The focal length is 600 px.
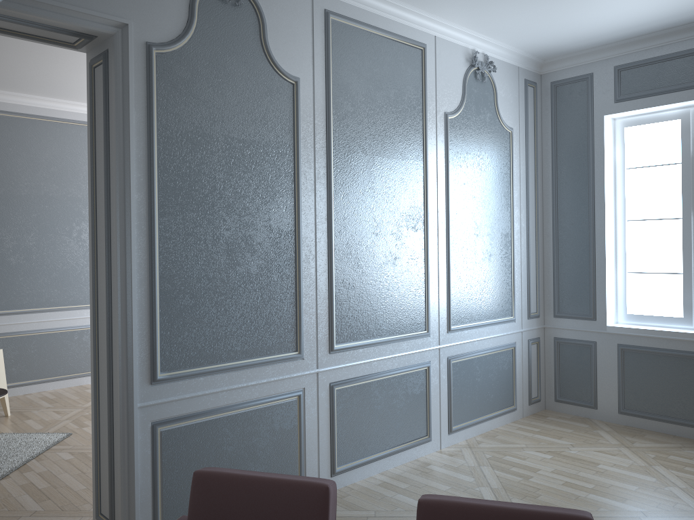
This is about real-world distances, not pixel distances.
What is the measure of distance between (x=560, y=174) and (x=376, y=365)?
228 centimetres

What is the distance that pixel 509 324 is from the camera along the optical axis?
14.5 feet

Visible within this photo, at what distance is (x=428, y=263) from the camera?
377cm

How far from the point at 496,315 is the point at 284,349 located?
1900 millimetres

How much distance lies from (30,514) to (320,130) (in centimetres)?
243

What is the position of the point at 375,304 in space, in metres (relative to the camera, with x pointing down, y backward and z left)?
(0.32, -3.46, -0.16)

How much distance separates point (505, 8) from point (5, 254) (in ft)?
15.3

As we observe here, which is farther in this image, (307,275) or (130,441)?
(307,275)

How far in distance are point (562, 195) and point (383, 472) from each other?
2.54m

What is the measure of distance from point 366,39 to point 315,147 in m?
0.77

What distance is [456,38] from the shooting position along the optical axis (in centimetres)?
399

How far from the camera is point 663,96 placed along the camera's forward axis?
4109mm

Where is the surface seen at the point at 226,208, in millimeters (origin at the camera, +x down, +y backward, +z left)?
(-192, -2786, 558)

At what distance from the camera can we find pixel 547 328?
475cm

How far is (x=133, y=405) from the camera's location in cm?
247

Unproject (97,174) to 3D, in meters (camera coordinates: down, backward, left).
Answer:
(-0.32, -2.59, 1.08)

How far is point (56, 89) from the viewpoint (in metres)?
5.30

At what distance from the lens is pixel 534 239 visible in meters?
4.68

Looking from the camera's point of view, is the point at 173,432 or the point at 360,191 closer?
the point at 173,432

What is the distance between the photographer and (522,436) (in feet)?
13.5

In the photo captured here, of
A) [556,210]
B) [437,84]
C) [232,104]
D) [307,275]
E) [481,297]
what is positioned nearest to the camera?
[232,104]

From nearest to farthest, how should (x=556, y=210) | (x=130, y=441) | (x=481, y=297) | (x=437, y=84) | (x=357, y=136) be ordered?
(x=130, y=441), (x=357, y=136), (x=437, y=84), (x=481, y=297), (x=556, y=210)

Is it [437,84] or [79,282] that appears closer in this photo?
[437,84]
